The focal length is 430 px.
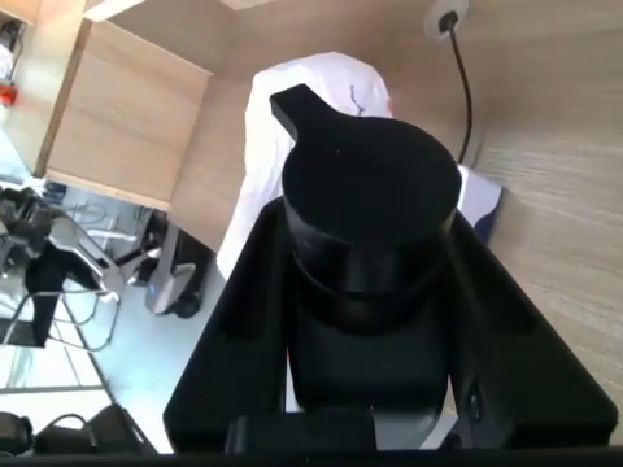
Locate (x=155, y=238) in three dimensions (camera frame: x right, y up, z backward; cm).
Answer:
(-75.2, -2.1, -205.7)

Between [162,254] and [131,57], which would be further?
[162,254]

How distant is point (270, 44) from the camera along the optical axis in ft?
2.550

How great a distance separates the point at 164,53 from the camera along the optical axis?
83.9 centimetres

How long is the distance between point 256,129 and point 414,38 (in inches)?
9.51

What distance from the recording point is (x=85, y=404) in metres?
2.466

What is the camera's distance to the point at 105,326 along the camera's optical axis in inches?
110.95

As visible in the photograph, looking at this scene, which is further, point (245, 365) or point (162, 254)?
point (162, 254)

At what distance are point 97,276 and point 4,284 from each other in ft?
2.897

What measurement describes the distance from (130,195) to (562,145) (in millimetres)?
799

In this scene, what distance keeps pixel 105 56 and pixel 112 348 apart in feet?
7.589

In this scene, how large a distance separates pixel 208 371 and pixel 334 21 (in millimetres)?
673

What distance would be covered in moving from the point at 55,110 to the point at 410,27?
25.19 inches

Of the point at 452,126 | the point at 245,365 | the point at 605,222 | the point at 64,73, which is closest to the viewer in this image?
the point at 245,365

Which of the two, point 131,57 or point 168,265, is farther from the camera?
point 168,265

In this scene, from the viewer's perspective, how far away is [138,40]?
806 mm

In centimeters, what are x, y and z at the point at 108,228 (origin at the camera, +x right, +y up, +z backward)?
(-125.4, 2.9, -263.8)

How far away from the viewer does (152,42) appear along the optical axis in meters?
0.807

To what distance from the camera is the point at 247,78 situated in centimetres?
80.7

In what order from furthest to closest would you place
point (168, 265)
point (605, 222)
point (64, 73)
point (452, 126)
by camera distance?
1. point (168, 265)
2. point (64, 73)
3. point (452, 126)
4. point (605, 222)

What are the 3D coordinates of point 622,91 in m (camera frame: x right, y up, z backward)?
(0.250, 0.114, -0.333)

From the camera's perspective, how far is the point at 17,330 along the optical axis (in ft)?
8.079

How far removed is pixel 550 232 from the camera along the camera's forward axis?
351 mm
